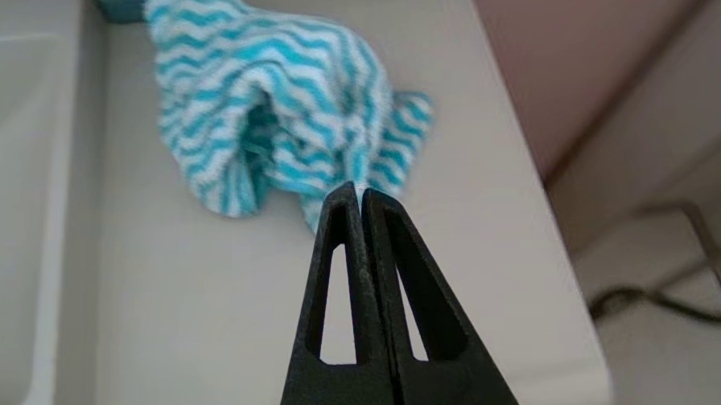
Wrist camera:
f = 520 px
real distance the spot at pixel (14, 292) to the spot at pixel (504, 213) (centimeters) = 43
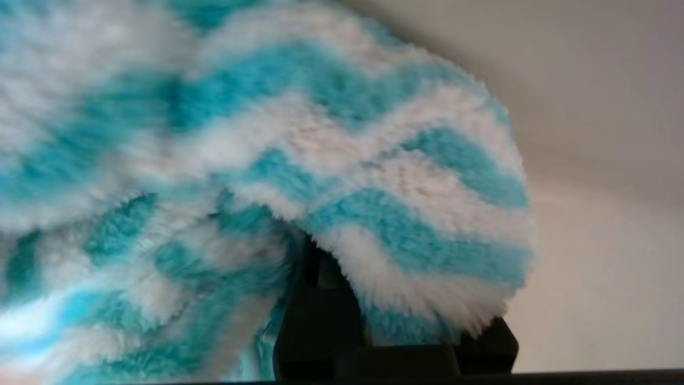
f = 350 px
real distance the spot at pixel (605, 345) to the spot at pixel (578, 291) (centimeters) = 4
